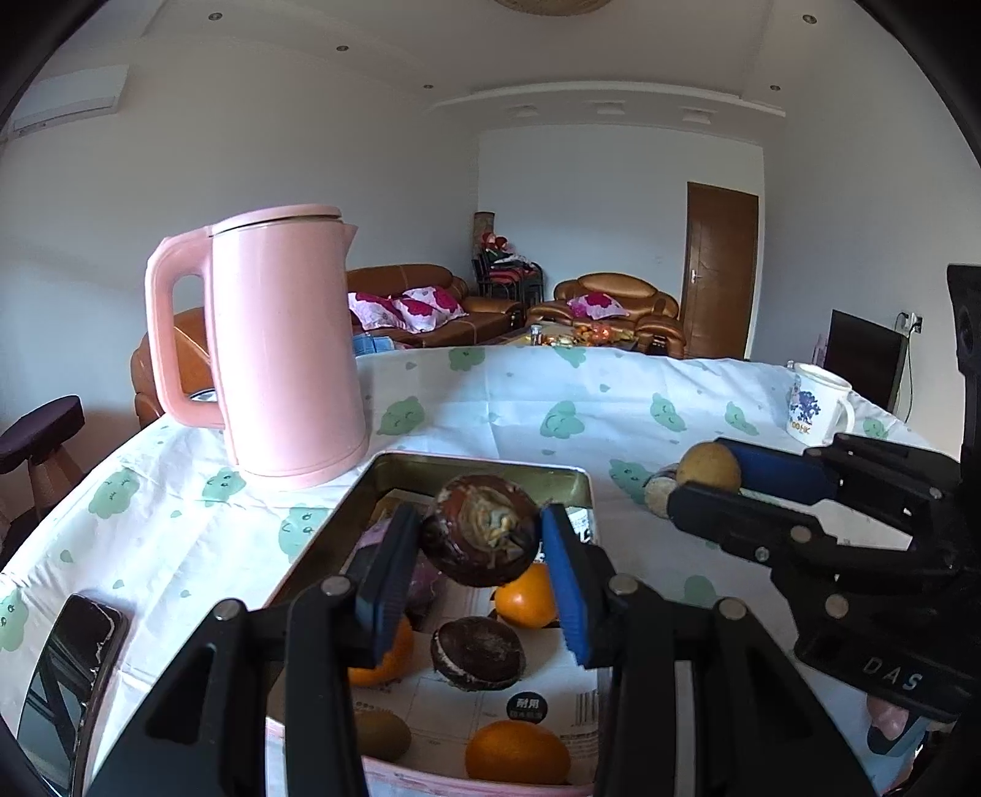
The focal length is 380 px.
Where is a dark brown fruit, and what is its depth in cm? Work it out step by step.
Position in the image: (482, 535)
Edges: (434, 507), (534, 557)
Span in pixels = sqrt((534 - 434)^2 + (557 - 507)^2) = 112 px
Actual span: about 3.5 cm
Depth = focal length * actual span / span in pixels = 380 * 3.5 / 112 = 11.9 cm
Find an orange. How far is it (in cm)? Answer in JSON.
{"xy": [526, 601], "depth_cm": 16.6}
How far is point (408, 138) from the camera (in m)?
2.918
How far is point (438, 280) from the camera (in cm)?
342.0
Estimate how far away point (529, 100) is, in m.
2.897
